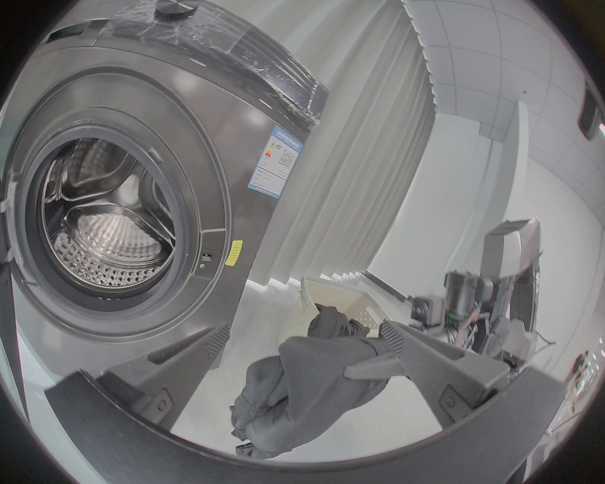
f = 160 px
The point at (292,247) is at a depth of 42.1 in.
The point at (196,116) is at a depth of 6.0 in.
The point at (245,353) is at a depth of 21.8 in.
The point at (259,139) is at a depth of 8.6 in.
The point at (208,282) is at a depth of 11.1 in.
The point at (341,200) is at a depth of 44.4 in.
